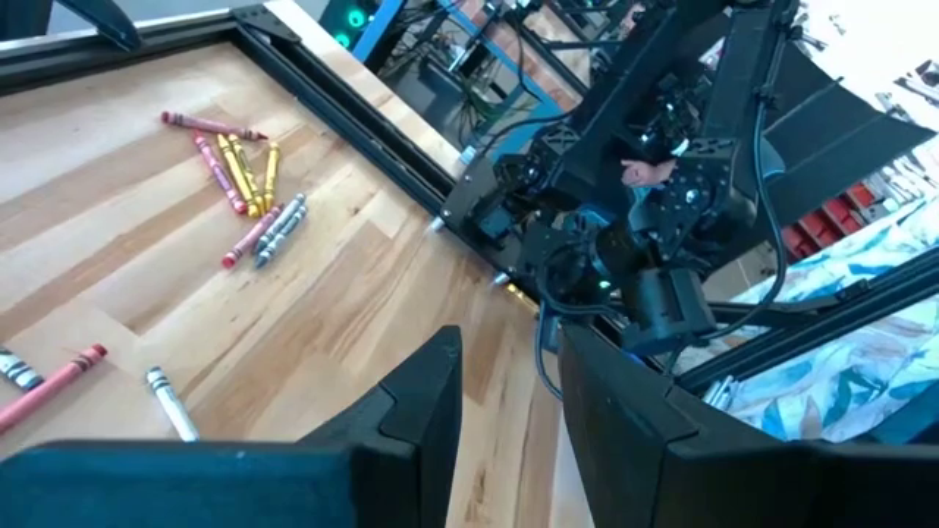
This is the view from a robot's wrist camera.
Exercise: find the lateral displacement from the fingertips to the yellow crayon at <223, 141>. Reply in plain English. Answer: 9.4 inches left, approximately.
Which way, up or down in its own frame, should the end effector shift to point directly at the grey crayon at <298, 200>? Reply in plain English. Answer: It's down.
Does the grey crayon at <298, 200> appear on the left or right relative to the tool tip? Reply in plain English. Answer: That's left.
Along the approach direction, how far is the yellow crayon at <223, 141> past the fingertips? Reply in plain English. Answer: Close to 13.6 inches.
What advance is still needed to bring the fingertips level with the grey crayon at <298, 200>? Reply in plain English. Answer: It's 13.6 inches.
